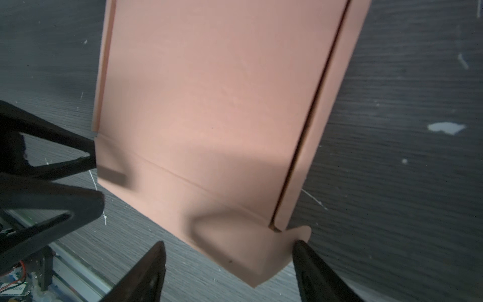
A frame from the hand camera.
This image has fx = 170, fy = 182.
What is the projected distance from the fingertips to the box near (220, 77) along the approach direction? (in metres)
0.034
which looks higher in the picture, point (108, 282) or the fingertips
the fingertips
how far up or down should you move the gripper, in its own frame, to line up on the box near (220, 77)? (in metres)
up: 0.081
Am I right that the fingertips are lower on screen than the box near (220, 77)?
yes
